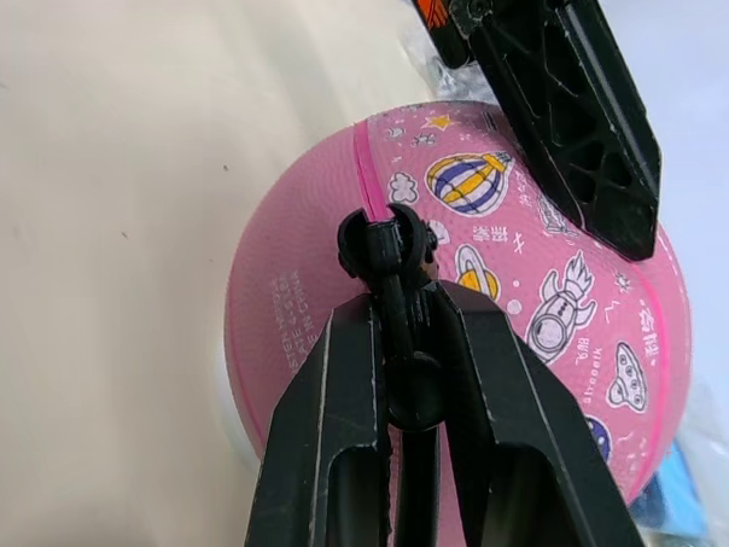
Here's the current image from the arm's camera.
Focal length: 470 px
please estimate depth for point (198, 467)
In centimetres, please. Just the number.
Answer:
17.4
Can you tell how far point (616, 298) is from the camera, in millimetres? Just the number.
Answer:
120
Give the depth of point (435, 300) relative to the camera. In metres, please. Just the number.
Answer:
0.090
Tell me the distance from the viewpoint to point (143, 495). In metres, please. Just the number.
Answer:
0.156
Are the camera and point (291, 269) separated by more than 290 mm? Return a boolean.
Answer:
false
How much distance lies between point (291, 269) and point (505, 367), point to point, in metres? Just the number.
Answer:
0.068
